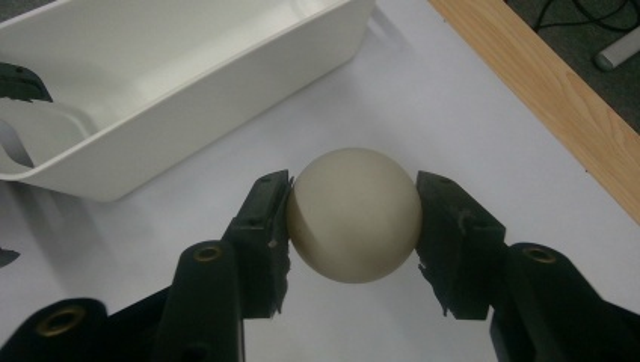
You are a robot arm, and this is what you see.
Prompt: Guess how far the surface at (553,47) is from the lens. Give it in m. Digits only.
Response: 1.128

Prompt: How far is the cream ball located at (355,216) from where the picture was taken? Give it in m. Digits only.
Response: 0.087

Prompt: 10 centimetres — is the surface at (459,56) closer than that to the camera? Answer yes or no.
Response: no

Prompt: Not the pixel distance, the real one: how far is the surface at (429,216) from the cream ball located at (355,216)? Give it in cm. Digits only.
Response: 2.1

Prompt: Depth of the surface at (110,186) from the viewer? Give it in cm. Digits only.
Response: 23.2

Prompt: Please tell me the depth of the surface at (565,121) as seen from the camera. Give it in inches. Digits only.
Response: 13.3

